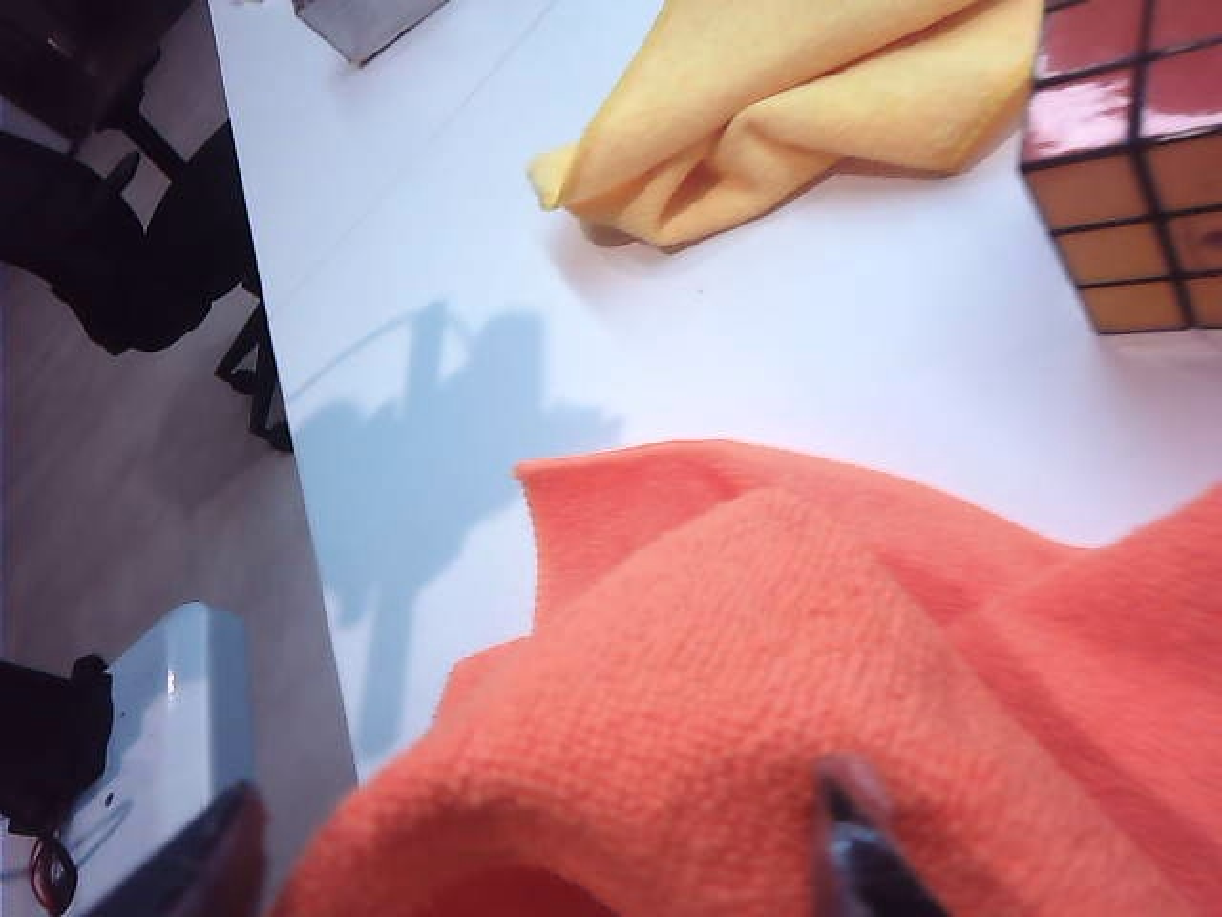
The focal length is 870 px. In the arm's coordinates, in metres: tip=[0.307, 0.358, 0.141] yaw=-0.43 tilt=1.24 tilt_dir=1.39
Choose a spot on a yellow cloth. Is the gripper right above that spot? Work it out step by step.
Yellow cloth: at (745, 96)
Going straight down, the gripper lands at: (628, 824)
Offset right in the image ≈ 0.003 m
Offset up in the image ≈ 0.214 m
Image right, in the arm's axes = (cos(yaw), sin(yaw)) = (cos(-0.43), sin(-0.43)) = (0.909, -0.417)
Image up, in the arm's axes = (-sin(yaw), cos(yaw)) = (0.417, 0.909)
Move = offset right · image right + offset up · image up = 0.003 · (0.909, -0.417) + 0.214 · (0.417, 0.909) = (0.092, 0.193) m
New position = tip + move = (0.307, 0.358) + (0.092, 0.193) = (0.399, 0.551) m
Distance to move = √(0.092² + 0.193²) = 0.214 m
Lined up (within 0.02 m)? 0.214 ≥ 0.02, so no
